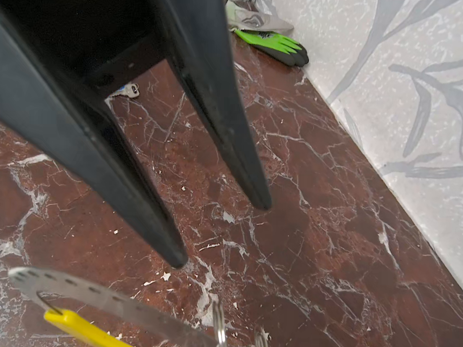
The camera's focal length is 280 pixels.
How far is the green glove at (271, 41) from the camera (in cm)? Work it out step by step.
True span: about 15.4 cm
Edge pixels: (251, 31), (307, 61)
Span in the image = sqrt((307 - 251)^2 + (61 - 31)^2) = 64 px
Depth = focal length * true span / span in the image = 280 * 15.4 / 64 = 67.4 cm
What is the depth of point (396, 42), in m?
0.547
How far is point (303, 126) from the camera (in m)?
0.588
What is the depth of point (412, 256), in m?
0.507
